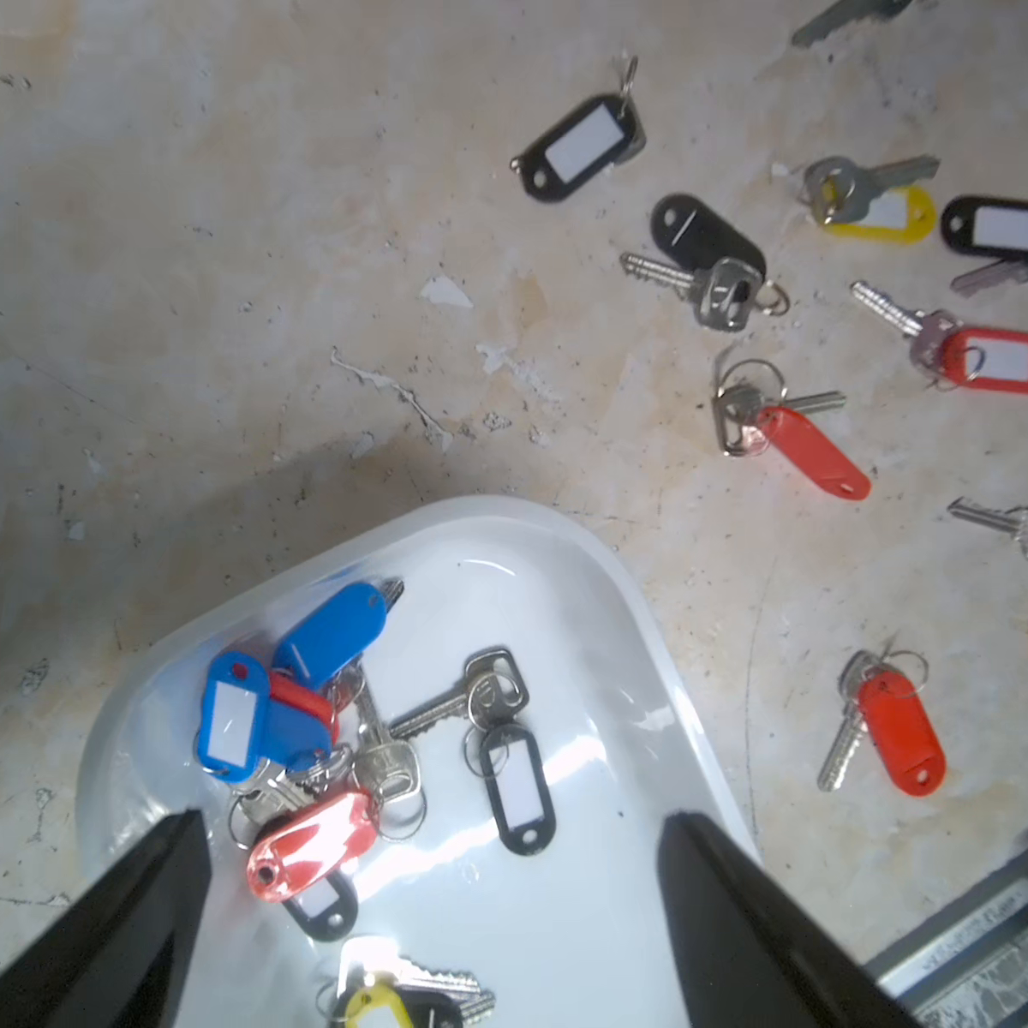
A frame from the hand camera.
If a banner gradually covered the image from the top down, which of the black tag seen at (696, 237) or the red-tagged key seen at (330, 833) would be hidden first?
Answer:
the black tag
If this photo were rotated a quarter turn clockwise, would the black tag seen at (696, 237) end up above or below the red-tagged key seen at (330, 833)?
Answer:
below
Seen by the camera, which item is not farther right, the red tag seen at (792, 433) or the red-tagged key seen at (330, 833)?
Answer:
the red-tagged key
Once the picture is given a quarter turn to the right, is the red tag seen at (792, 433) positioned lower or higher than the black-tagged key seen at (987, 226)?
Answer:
higher
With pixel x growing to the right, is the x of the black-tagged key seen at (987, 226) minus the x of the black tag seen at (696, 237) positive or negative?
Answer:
positive
